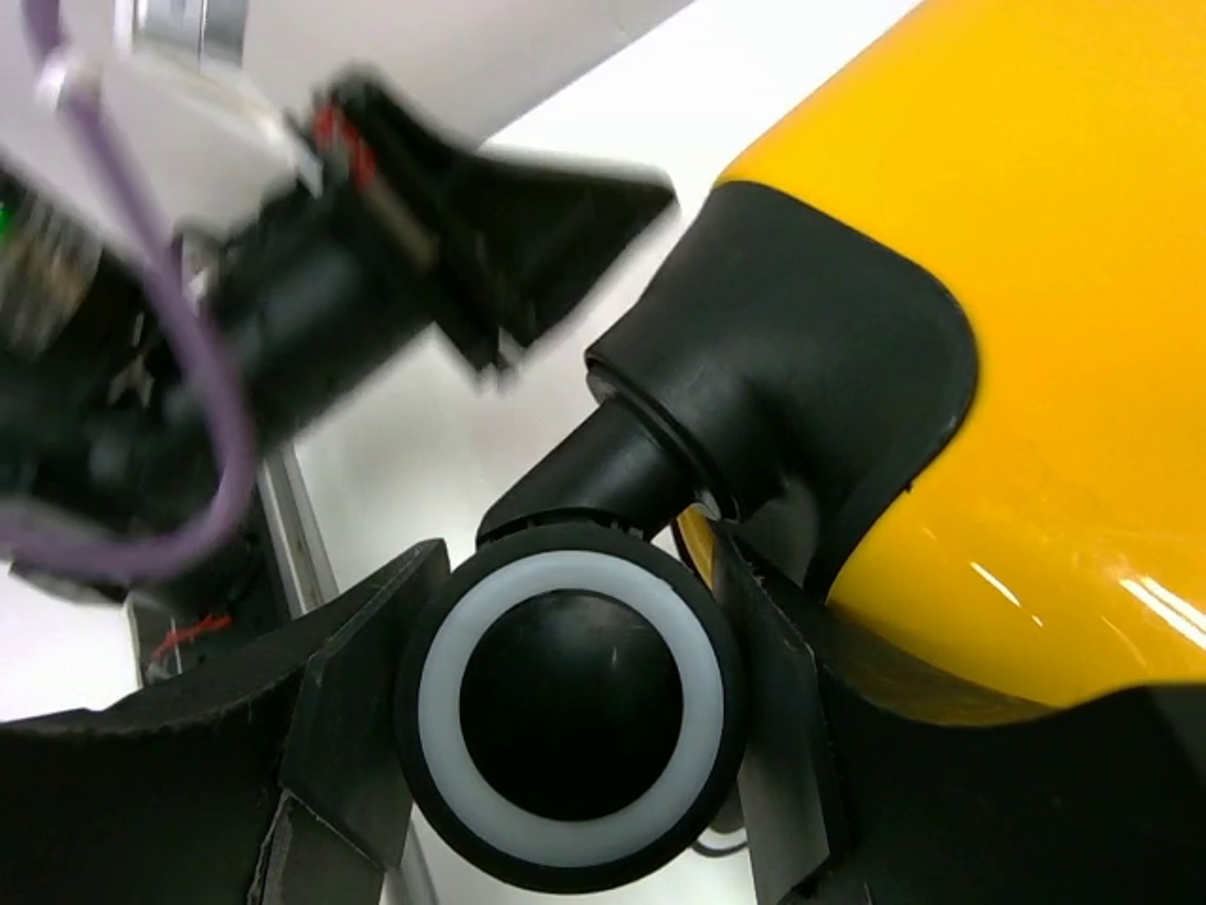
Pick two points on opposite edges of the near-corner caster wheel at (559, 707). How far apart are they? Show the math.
Real span ~ 4.8 cm
Opposite edges: (398, 707), (743, 707)
Apparent span = 743 - 398 = 345 px
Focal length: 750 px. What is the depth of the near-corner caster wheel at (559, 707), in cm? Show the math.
Distance = focal length * real span / apparent span = 750 * 4.8 / 345 = 10.4 cm
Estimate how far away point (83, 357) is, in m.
0.197
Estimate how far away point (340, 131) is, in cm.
20.0
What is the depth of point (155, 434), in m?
0.223
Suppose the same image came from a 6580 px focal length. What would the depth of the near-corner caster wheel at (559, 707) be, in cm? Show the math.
Distance = focal length * real span / apparent span = 6580 * 4.8 / 345 = 91.5 cm
